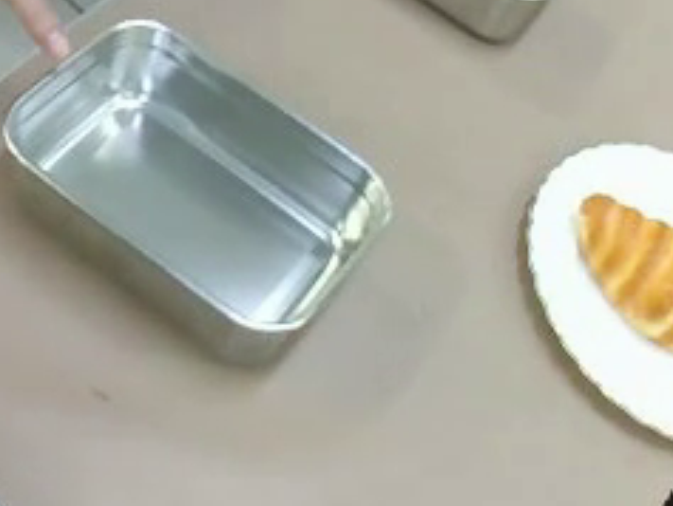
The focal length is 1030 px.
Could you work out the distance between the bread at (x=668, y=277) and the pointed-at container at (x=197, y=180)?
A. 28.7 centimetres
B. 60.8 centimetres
A. 28.7 centimetres
